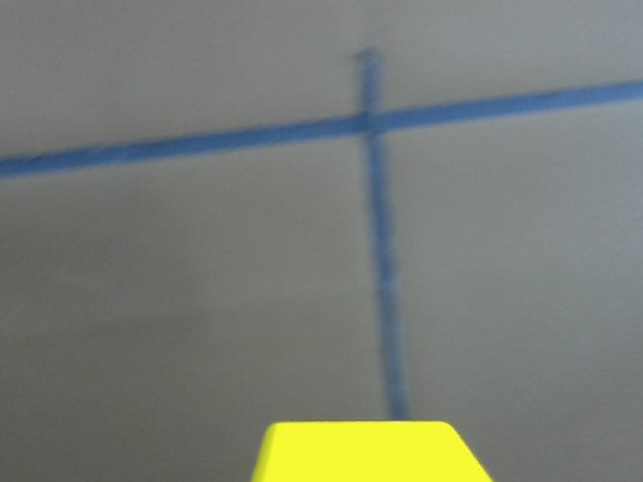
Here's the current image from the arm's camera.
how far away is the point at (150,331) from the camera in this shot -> About 25.5 centimetres
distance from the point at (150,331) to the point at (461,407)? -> About 14.8 centimetres
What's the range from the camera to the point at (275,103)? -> About 25.9 centimetres
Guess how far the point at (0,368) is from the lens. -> About 25.3 centimetres
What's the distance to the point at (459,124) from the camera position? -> About 26.6 centimetres
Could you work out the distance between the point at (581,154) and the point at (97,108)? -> About 22.9 centimetres
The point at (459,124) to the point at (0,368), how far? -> About 24.0 centimetres
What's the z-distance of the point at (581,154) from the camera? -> About 26.5 centimetres
